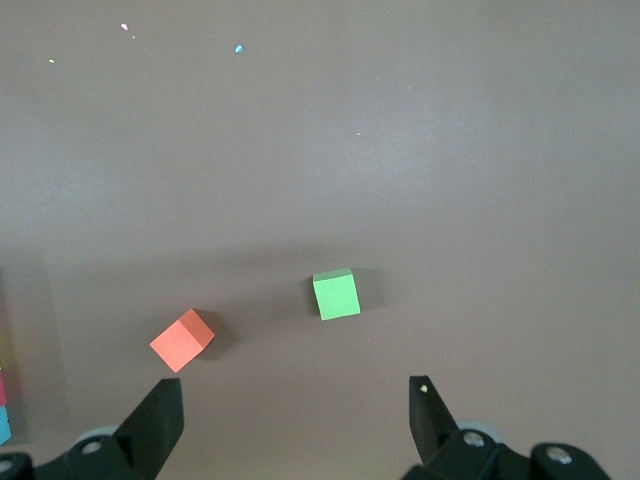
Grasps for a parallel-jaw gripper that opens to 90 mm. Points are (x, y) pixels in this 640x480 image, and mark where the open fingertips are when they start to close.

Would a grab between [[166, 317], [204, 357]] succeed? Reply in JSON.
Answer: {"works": true}

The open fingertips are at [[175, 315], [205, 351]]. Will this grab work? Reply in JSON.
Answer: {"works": true}

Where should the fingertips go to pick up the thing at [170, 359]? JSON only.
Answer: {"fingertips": [[171, 318], [196, 359]]}

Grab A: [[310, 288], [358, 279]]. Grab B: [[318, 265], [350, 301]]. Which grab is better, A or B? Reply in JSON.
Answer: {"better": "A", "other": "finger_hits_object"}

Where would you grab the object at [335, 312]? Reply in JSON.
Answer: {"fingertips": [[311, 297], [361, 286]]}

